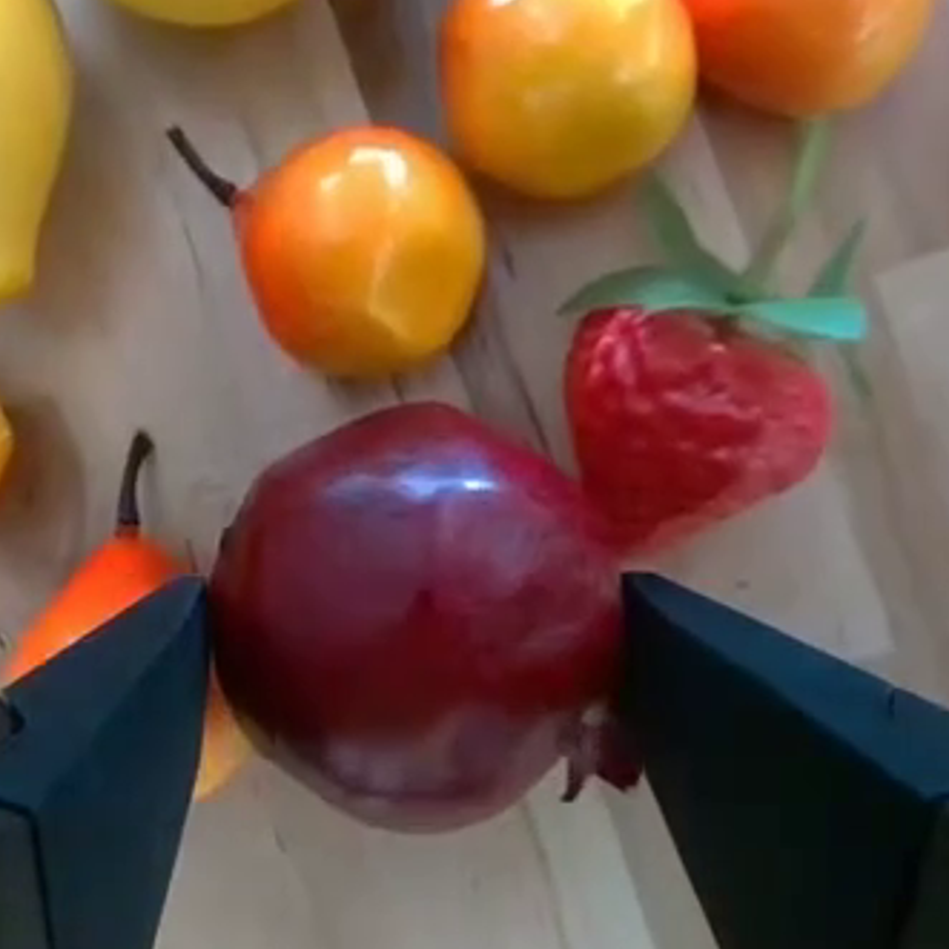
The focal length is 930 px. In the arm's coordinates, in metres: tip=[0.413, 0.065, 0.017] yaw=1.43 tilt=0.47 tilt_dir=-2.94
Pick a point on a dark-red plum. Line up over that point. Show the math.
Dark-red plum: pixel (414, 657)
Where the gripper would land: (431, 607)
Error right in the image ≈ -0.001 m
Error up in the image ≈ -0.003 m
Image right, in the arm's axes = (cos(yaw), sin(yaw)) = (cos(1.43), sin(1.43)) = (0.140, 0.990)
Image up, in the arm's axes = (-sin(yaw), cos(yaw)) = (-0.990, 0.140)
Move = error right * image right + error up * image up = -0.001 * (0.140, 0.990) + (-0.003) * (-0.990, 0.140) = (0.003, -0.001) m
Goal = tip + move = (0.413, 0.065) + (0.003, -0.001) = (0.416, 0.064) m
Distance to move = sqrt(0.003^2 + (-0.001)^2) = 0.003 m
Already lined up (within 0.02 m)? 0.003 < 0.02, so yes
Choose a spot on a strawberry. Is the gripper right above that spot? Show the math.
Strawberry: pixel (686, 411)
Where the gripper would land: (431, 607)
Error right in the image ≈ 0.028 m
Error up in the image ≈ 0.022 m
Image right, in the arm's axes = (cos(yaw), sin(yaw)) = (cos(1.43), sin(1.43)) = (0.140, 0.990)
Image up, in the arm's axes = (-sin(yaw), cos(yaw)) = (-0.990, 0.140)
Move = error right * image right + error up * image up = 0.028 * (0.140, 0.990) + 0.022 * (-0.990, 0.140) = (-0.018, 0.031) m
Goal = tip + move = (0.413, 0.065) + (-0.018, 0.031) = (0.395, 0.096) m
Distance to move = sqrt((-0.018)^2 + 0.031^2) = 0.036 m
Lined up (within 0.02 m)? 0.036 >= 0.02, so no
